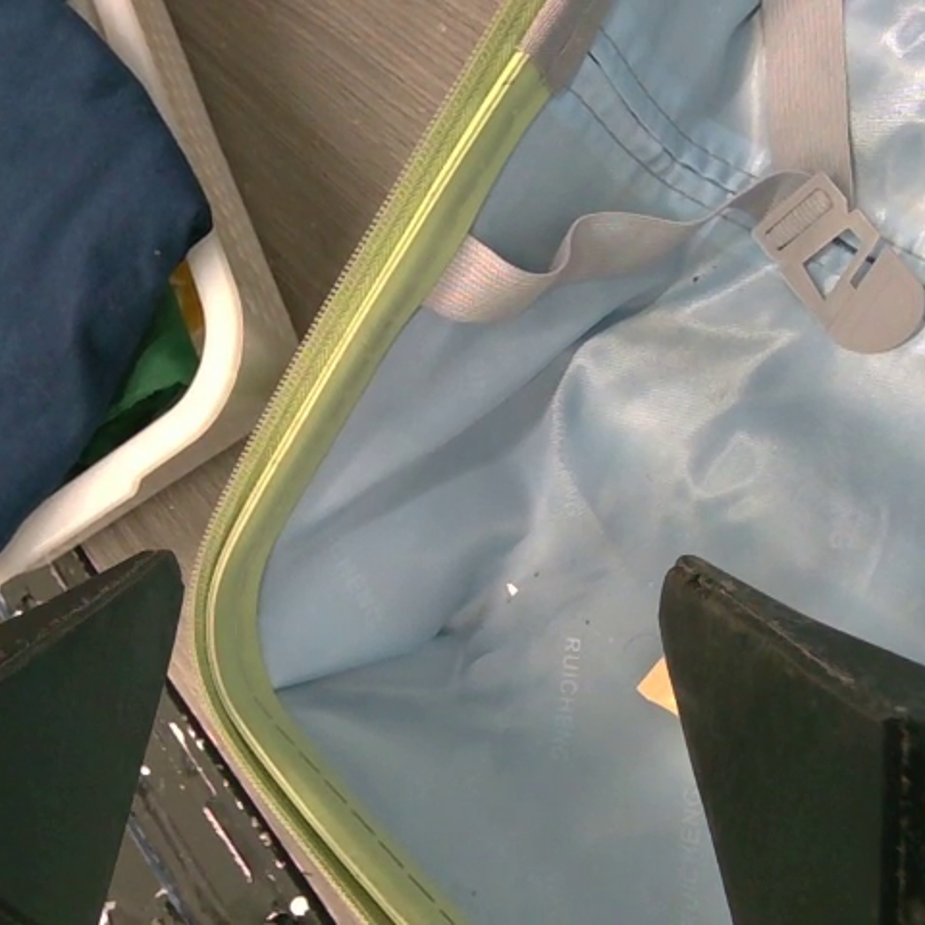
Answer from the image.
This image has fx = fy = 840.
Is the statement 'the luggage at 897,403 is to the right of the gripper, as the camera sees it' true or false?
Options: false | true
true
If the gripper and the luggage at 897,403 were listed in the camera's left-to-right order, would the luggage at 897,403 come first?
Options: no | yes
no
